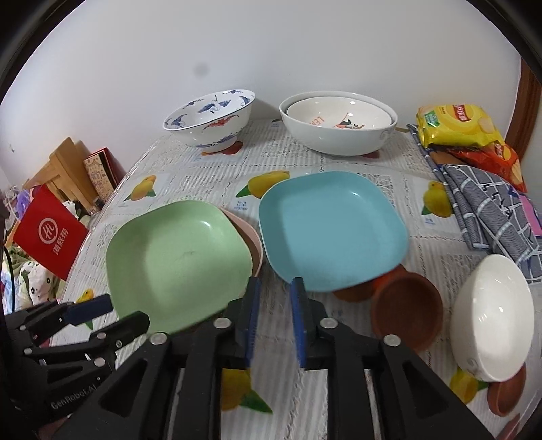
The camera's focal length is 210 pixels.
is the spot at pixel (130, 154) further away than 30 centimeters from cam yes
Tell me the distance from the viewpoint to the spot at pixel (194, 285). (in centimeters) 19.5 centimeters
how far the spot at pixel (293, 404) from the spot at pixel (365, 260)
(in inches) 6.0 inches
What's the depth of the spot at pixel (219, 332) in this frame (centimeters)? 7.1 centimeters
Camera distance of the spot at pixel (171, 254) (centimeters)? 21.6 centimeters
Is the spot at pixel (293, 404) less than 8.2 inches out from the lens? yes
